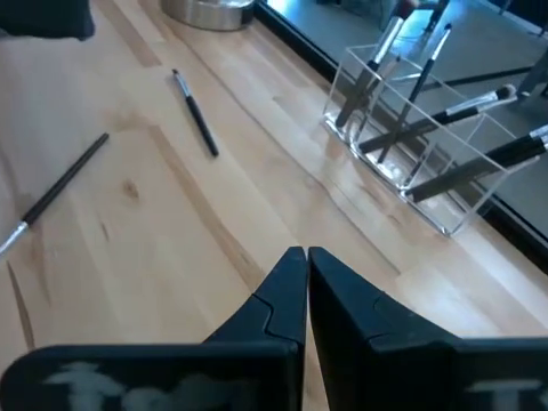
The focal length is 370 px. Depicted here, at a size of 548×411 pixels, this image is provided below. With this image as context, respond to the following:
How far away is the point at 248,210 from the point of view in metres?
0.287

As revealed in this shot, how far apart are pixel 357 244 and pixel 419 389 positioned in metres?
0.249

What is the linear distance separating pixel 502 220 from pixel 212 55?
14.01 inches

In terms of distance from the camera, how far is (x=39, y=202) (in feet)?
0.816

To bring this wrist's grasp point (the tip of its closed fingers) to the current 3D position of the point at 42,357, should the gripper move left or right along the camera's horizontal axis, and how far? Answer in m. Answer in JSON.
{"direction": "left", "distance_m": 0.033}

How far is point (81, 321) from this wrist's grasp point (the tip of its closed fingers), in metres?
0.160

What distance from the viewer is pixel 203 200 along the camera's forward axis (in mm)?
285

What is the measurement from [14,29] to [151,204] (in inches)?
5.37

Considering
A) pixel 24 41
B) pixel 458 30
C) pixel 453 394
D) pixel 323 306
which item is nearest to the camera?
pixel 453 394

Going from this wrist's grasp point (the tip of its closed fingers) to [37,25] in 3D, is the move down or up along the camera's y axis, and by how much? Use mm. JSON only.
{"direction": "up", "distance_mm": 97}

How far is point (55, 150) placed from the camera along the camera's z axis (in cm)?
28.5

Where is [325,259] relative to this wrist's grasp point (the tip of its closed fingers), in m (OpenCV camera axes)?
(0.002, -0.004, -0.015)

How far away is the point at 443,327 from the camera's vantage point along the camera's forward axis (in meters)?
0.256

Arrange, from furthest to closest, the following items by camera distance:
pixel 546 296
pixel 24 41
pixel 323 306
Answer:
pixel 24 41 > pixel 546 296 > pixel 323 306

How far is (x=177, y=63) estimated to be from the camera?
40.9 cm

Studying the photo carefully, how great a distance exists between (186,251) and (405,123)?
206 millimetres

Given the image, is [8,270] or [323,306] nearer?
[323,306]

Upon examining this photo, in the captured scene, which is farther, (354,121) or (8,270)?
(354,121)

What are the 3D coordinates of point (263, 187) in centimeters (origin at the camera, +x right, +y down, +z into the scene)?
(-0.9, -1.5, 30.9)

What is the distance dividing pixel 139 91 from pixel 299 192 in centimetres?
18.6

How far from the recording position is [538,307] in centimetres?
28.7

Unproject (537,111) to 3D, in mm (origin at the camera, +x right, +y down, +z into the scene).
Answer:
(1859, -665, 2573)

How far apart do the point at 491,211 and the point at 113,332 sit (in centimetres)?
32.5

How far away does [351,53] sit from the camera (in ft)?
1.123

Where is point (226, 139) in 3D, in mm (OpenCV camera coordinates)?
(-43, -60, 339)

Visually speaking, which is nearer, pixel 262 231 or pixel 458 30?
pixel 262 231

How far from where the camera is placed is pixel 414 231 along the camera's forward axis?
1.031ft
